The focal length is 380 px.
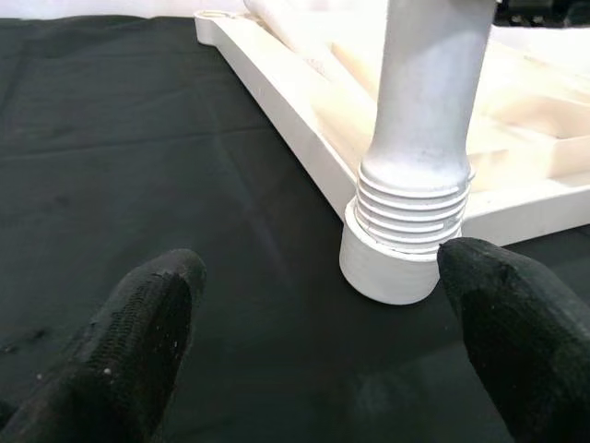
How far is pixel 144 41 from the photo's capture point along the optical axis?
1.606 feet

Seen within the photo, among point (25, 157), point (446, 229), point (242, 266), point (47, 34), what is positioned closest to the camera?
point (446, 229)

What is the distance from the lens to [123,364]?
0.200 feet

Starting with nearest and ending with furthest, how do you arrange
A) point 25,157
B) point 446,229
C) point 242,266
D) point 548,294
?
point 548,294 < point 446,229 < point 242,266 < point 25,157

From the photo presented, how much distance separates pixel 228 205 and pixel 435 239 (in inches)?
5.60

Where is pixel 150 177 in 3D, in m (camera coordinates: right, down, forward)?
(-0.106, -0.031, 0.269)

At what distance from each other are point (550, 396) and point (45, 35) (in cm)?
60.8

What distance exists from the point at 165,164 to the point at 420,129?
20.4 cm

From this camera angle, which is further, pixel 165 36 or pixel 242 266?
pixel 165 36

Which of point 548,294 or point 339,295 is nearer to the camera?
point 548,294

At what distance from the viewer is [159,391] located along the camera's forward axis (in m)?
0.072

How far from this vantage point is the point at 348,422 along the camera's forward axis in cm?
15.0

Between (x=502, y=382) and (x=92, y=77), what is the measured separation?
17.94 inches

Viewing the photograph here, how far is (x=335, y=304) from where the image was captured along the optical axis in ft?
0.634

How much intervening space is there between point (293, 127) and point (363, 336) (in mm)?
155

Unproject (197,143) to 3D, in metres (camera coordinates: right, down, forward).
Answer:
(-0.083, -0.064, 0.309)

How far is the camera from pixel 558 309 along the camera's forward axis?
64 millimetres

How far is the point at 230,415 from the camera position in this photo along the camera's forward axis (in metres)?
0.148

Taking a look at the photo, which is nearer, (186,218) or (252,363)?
(252,363)

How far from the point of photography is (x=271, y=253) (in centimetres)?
22.0

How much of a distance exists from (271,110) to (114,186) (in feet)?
0.440

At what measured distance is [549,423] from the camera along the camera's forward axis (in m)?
0.062

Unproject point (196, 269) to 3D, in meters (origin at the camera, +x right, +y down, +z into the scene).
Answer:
(-0.025, 0.012, 0.093)
